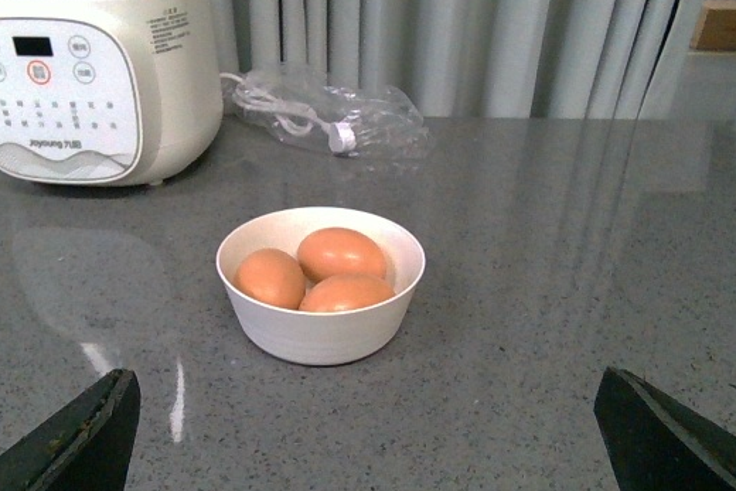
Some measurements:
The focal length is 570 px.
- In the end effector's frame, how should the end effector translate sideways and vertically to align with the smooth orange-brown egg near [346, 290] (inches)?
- Right 0.4in; down 3.6in
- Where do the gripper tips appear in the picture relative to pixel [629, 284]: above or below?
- Below
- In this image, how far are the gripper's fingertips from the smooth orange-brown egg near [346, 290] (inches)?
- Approx. 7.5in
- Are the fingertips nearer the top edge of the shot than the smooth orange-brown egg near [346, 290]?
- No
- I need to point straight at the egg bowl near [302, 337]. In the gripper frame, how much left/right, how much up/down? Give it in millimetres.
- Left 13mm; down 106mm
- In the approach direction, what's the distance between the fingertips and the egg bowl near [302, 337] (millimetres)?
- Approx. 149mm
